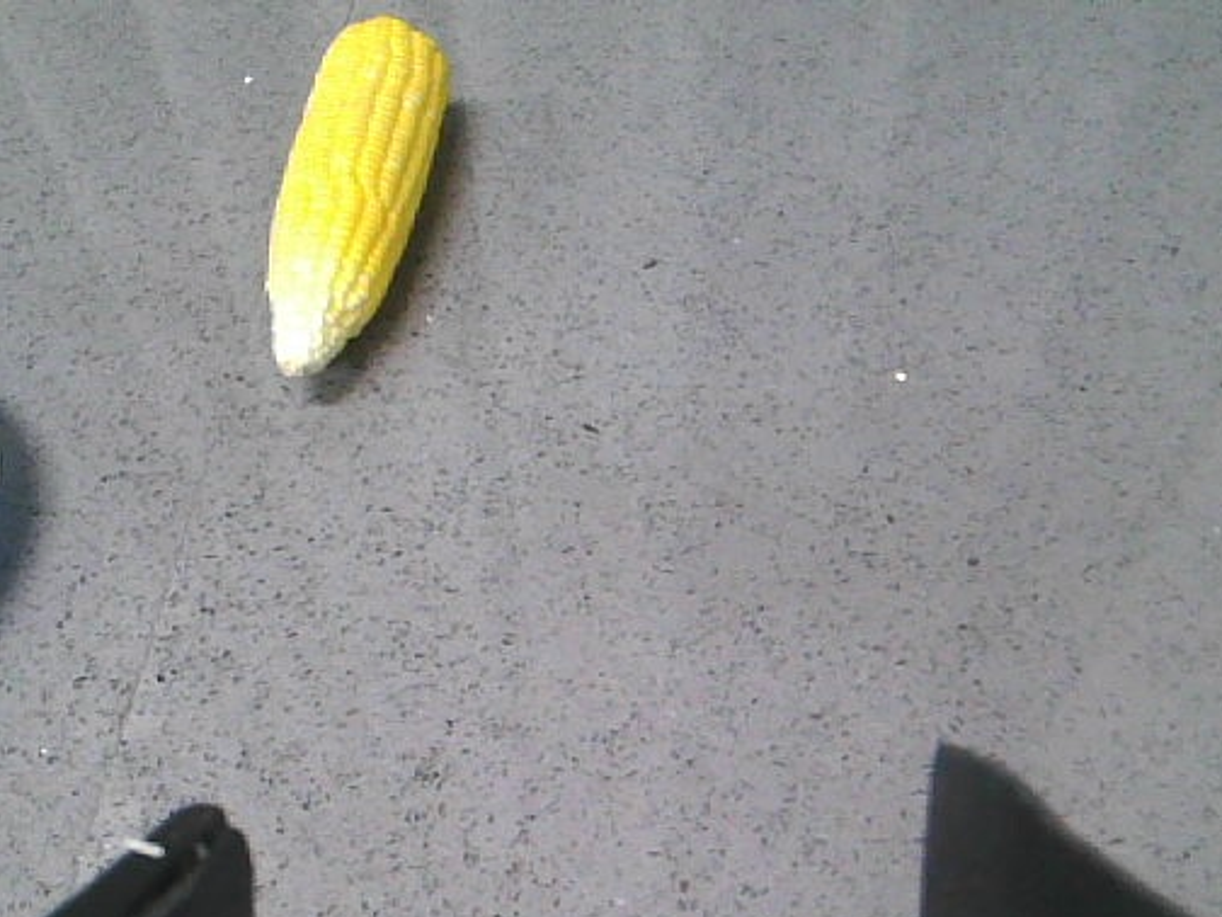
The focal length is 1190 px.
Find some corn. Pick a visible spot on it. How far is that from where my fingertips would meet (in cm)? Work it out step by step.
Where the fingertips would meet: pixel (602, 881), depth ≈ 11.7 cm
Corn: pixel (362, 156), depth ≈ 42.2 cm
Forward = object depth - fingertip depth = 42.2 - 11.7 = 30.5 cm
Right of the fingertips ≈ -7.7 cm
Down from the fingertips ≈ -17.2 cm
Total distance = sqrt(forward^2 + right^2 + down^2) = sqrt(30.5^2 + (-7.7)^2 + (-17.2)^2) = 35.9 cm
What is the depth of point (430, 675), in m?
0.329
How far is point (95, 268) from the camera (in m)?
0.452
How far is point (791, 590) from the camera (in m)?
0.343
